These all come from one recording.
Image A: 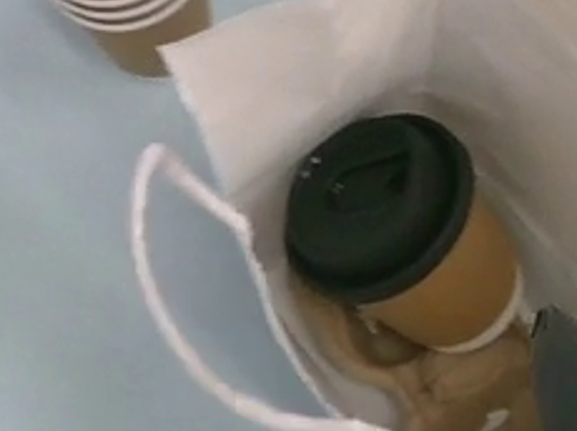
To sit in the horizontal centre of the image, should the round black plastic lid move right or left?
left

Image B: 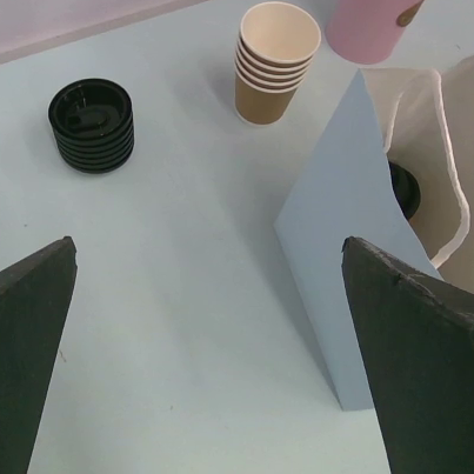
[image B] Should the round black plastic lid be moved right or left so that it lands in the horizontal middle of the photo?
right

